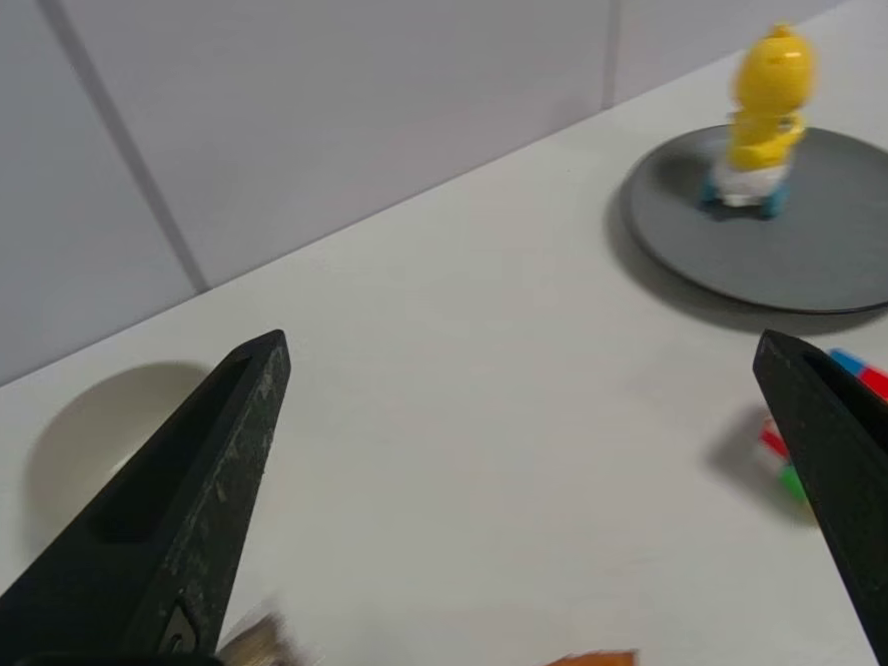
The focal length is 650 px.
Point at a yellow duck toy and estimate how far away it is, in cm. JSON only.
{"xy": [778, 68], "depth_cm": 42.1}
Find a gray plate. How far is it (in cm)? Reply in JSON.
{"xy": [854, 246], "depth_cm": 45.4}
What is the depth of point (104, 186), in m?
0.414
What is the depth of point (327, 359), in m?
0.445
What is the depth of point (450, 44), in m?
0.489
